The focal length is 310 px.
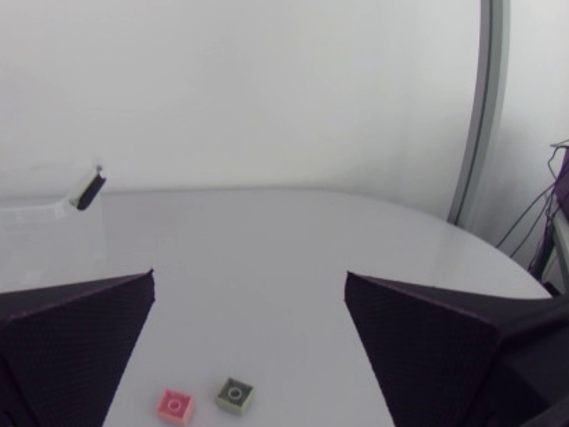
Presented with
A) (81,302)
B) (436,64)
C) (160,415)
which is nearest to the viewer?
(81,302)

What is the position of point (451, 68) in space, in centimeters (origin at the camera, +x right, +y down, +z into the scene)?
(47.6, -39.4, 71.8)

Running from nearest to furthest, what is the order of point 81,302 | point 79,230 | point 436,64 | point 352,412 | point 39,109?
point 81,302, point 352,412, point 79,230, point 39,109, point 436,64

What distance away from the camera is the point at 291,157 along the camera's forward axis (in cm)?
77.1

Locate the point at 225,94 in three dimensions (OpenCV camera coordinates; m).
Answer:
(-0.131, -0.270, 0.666)

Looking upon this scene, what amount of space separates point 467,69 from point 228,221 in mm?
785

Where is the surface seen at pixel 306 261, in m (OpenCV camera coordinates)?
(0.038, 0.081, 0.528)

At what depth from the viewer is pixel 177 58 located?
0.60 meters

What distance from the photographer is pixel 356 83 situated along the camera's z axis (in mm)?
704

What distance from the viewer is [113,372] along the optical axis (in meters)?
0.07

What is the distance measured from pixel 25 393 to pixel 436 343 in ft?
0.27

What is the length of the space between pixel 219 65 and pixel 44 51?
445 mm

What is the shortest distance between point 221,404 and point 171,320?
0.15 metres

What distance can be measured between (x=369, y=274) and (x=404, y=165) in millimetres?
458

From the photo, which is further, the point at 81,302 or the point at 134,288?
the point at 134,288

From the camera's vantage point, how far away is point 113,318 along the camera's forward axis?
0.225 ft

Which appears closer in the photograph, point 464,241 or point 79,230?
point 79,230

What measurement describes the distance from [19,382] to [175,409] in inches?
11.18

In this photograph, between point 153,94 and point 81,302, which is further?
point 153,94

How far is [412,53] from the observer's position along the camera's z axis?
2.246 ft

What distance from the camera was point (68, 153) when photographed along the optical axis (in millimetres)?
648

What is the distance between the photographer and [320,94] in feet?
2.31

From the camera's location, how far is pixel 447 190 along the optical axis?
913 millimetres
